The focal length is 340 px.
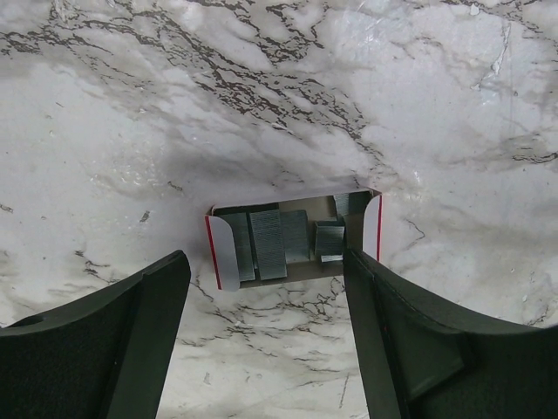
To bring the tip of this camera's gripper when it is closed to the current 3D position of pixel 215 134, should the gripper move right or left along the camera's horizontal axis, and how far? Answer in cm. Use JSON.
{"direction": "left", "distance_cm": 1.9}

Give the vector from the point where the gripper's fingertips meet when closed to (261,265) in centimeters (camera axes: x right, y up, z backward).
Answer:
(-0.2, -0.4, -0.1)

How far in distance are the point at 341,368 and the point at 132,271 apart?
0.423ft

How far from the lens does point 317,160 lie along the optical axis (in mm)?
142

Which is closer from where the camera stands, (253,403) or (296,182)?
(296,182)

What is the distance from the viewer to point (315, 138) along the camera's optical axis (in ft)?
0.453

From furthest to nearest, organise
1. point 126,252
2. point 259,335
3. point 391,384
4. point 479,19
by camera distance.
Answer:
point 259,335 > point 126,252 > point 479,19 > point 391,384

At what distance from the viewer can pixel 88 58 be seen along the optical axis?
11.9 centimetres

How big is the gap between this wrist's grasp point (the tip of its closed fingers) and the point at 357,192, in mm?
49

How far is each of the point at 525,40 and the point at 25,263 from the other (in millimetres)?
226

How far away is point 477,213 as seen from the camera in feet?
0.527

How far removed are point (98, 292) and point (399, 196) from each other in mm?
123

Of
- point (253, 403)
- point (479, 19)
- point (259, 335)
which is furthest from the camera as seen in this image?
point (253, 403)

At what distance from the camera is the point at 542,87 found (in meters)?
0.137

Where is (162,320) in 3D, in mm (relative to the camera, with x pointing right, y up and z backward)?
(-40, -36, -115)

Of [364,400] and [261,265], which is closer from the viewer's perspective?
[261,265]

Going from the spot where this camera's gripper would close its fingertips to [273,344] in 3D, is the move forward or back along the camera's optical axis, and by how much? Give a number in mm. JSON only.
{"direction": "forward", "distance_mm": 36}

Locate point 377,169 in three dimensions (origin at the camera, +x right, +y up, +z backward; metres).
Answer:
(0.041, 0.019, -0.146)

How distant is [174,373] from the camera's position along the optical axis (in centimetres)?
18.9

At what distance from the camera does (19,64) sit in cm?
11.8

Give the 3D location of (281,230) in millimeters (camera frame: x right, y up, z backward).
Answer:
(0, -7, -145)

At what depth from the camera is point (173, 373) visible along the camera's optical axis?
189mm

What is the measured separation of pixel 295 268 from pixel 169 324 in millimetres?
60

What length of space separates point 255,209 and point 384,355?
2.96 inches

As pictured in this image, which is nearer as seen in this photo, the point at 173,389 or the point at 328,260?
the point at 328,260

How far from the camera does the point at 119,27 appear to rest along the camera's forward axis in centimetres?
11.5

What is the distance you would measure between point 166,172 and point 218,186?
2.2 centimetres
